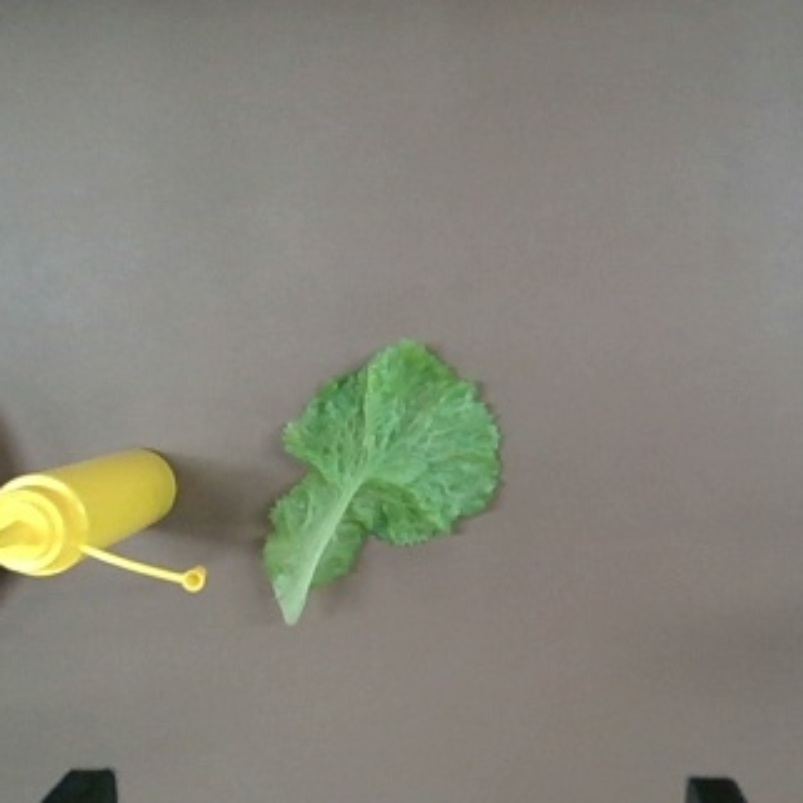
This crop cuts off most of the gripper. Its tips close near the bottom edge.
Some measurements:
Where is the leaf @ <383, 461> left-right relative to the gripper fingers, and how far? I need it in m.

0.038 m to the left

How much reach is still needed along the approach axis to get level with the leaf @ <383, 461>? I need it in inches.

Approx. 15.7 in

